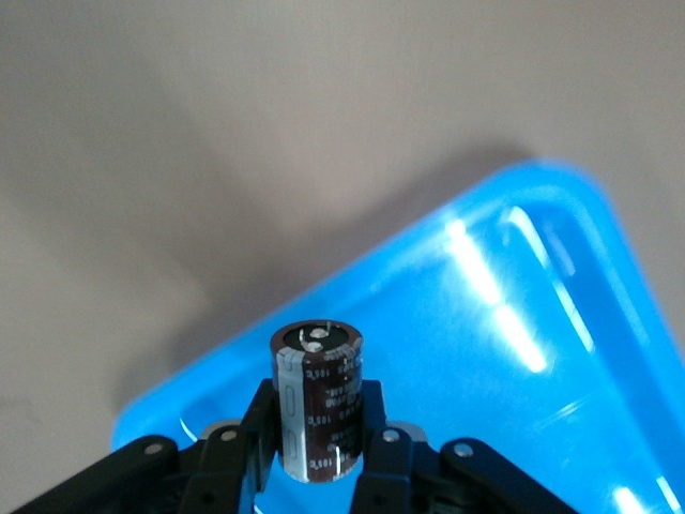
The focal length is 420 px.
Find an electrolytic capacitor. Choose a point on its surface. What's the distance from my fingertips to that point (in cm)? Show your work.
Where the fingertips would meet: pixel (319, 418), depth ≈ 16.4 cm
Electrolytic capacitor: pixel (319, 403), depth ≈ 12.2 cm
Forward = object depth − fingertip depth = 12.2 − 16.4 = -4.2 cm
Right of the fingertips ≈ 0.3 cm
Down from the fingertips ≈ -2.1 cm
Total distance = √(forward² + right² + down²) = √((-4.2)² + 0.3² + (-2.1)²) = 4.7 cm
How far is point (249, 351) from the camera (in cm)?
18.5
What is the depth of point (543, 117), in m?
0.192
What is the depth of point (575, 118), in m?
0.192
